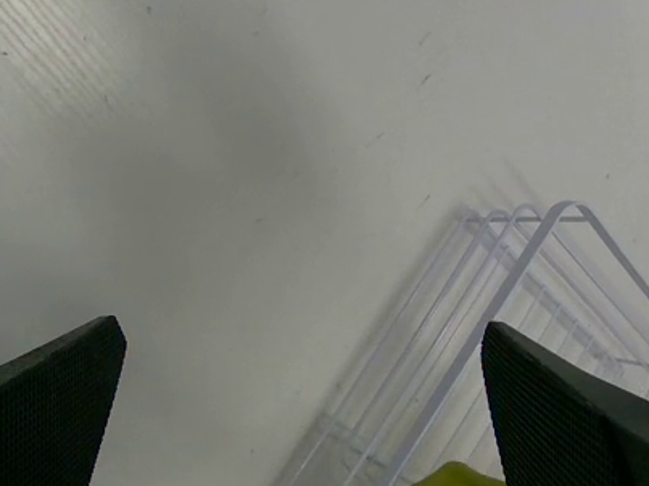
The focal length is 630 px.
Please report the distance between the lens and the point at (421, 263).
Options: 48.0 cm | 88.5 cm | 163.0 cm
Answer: 48.0 cm
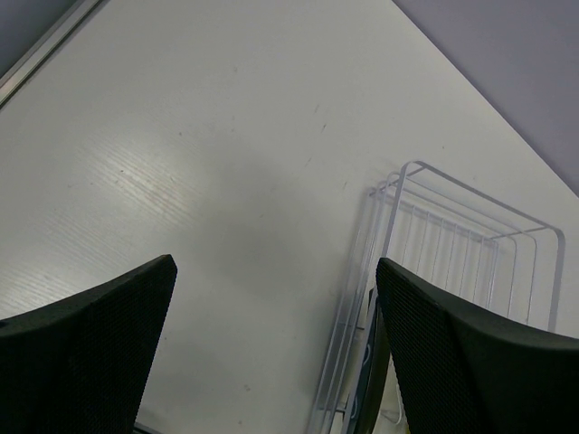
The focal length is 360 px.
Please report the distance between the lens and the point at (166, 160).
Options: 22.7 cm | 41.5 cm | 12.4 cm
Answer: 41.5 cm
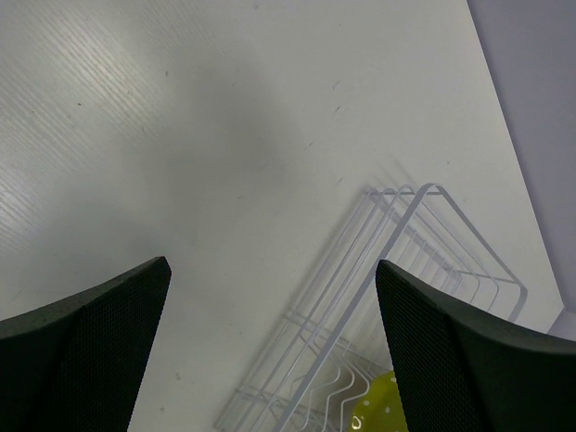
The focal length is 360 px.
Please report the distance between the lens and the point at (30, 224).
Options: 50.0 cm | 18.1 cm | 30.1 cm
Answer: 30.1 cm
